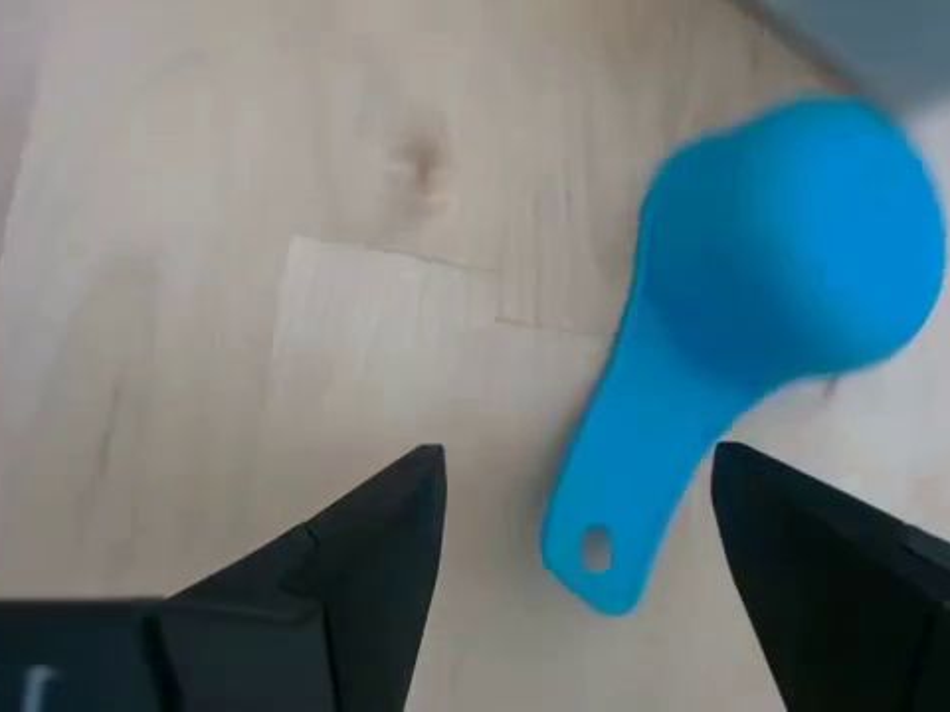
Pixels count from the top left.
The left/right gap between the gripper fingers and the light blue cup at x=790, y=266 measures 1.8 in right.
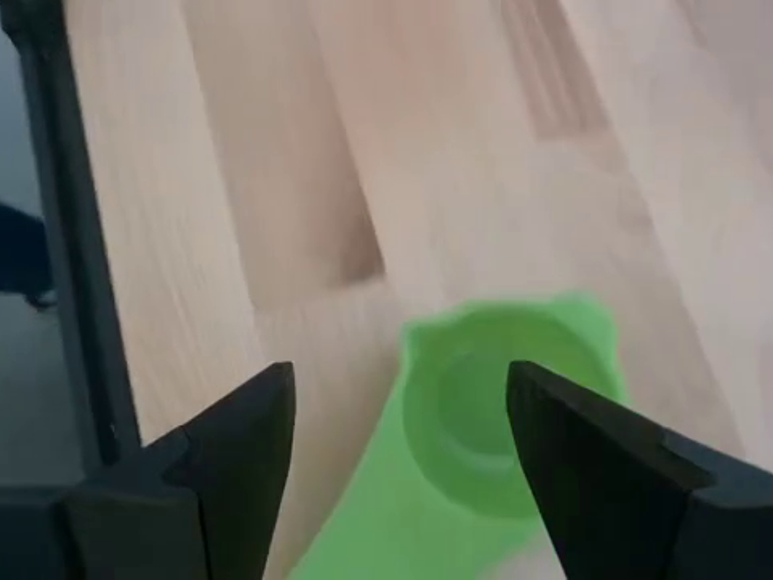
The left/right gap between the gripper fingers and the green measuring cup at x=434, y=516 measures 0.4 in right.
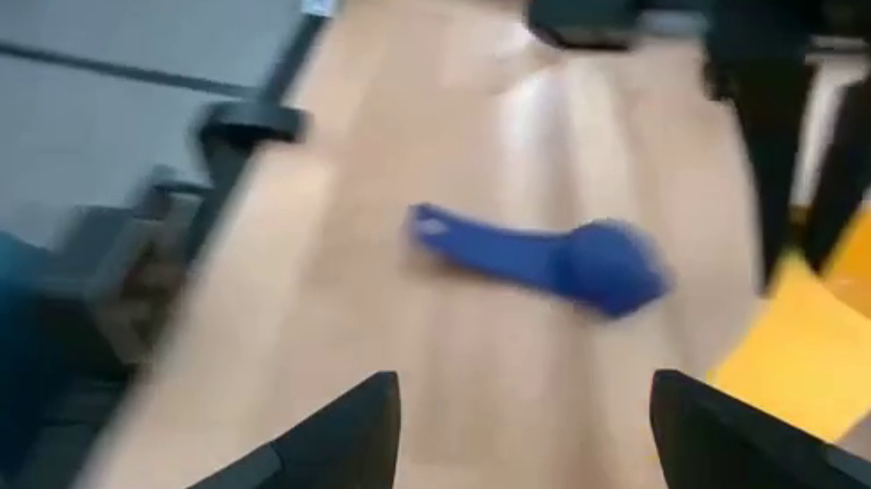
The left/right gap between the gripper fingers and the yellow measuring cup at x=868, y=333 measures 3.9 in right.
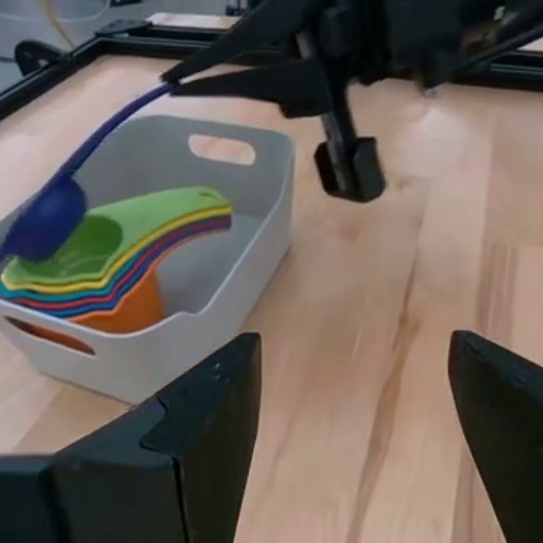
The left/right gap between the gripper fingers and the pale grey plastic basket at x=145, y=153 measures 5.4 in left.
